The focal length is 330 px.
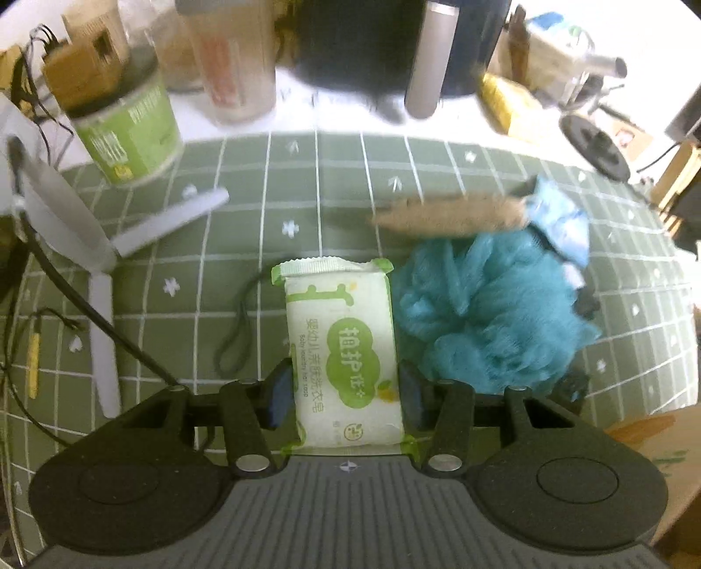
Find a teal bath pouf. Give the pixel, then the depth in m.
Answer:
(486, 315), 0.167 m

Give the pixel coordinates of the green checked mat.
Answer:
(342,175)

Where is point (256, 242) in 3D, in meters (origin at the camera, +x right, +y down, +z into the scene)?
(-0.075, -0.041, 0.257)

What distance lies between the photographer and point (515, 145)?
0.348 meters

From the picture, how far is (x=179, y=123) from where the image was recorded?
305mm

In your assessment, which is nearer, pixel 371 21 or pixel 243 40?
pixel 243 40

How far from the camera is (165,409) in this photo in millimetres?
85

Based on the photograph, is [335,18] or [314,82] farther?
[314,82]

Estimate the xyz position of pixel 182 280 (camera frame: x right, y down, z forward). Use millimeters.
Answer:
(-134, -10, 238)

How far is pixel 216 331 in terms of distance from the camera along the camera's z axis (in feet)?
0.743

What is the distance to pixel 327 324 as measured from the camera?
15.0 cm

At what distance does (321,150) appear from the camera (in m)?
0.303

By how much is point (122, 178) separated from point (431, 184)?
1.012 ft

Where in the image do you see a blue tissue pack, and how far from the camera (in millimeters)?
(561, 223), 255 millimeters

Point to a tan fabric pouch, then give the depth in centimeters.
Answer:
(447,215), 18.3 centimeters

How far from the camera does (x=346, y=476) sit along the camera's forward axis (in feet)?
0.193

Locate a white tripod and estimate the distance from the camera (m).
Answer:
(101, 263), 0.198 m

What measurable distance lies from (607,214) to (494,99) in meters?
0.222

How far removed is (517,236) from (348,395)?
0.140 m

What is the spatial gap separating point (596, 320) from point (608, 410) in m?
0.095

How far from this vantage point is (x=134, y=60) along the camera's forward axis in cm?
17.9

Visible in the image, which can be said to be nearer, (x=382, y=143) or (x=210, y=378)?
(x=210, y=378)
